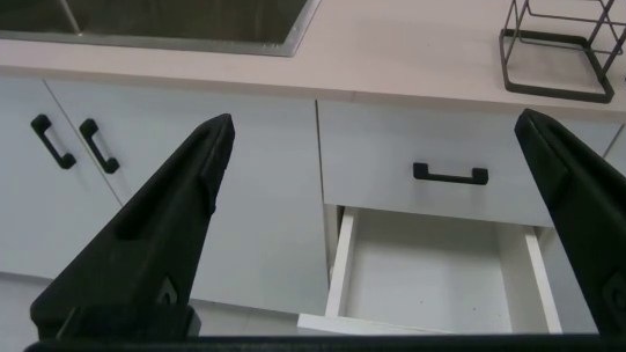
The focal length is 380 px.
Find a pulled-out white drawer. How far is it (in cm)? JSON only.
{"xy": [437, 275], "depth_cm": 69.7}
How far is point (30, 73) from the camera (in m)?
0.479
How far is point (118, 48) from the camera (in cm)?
50.6
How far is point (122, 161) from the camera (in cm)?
59.0
